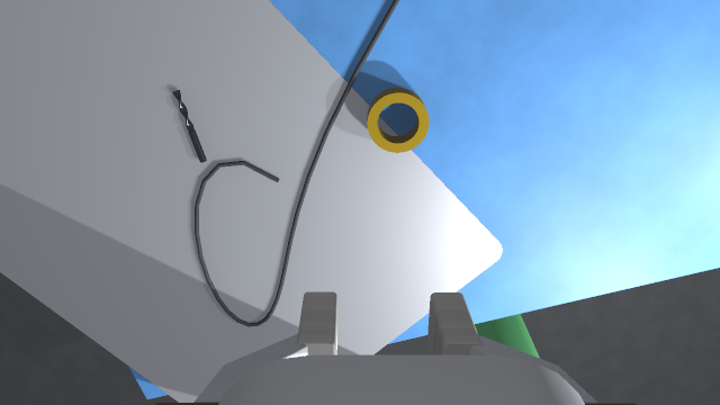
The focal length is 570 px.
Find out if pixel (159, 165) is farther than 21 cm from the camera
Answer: Yes.
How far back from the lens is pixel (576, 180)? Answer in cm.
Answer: 47.8 cm.
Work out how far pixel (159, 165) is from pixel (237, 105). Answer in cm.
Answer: 8.6 cm.
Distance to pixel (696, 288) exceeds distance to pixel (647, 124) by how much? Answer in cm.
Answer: 113.8 cm.
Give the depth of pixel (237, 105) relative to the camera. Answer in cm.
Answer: 45.2 cm.
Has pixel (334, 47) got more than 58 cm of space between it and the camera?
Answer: No.
